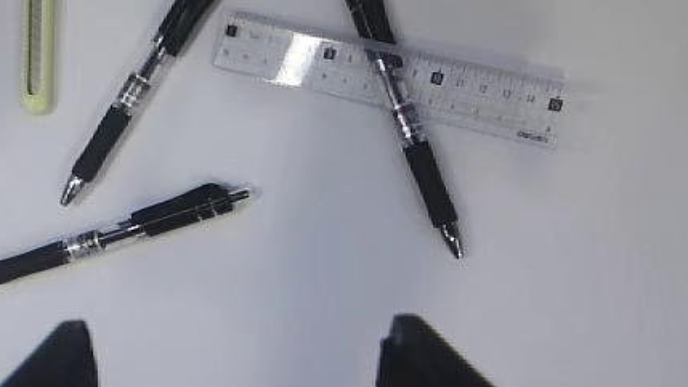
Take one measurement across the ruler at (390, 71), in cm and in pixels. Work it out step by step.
Actual size ≈ 16.1 cm
Endpoints: (220, 31), (563, 112)
Size in pixels = √((563 - 220)² + (112 - 31)²) = 352 px
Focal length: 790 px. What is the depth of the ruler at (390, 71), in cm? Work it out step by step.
Depth = focal length · actual size / size in pixels = 790 · 16.1 / 352 = 36.1 cm
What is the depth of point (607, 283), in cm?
34.4
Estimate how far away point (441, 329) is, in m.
0.355
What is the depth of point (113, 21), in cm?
39.3
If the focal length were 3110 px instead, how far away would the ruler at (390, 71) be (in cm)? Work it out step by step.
Depth = focal length · actual size / size in pixels = 3110 · 16.1 / 352 = 142.2 cm
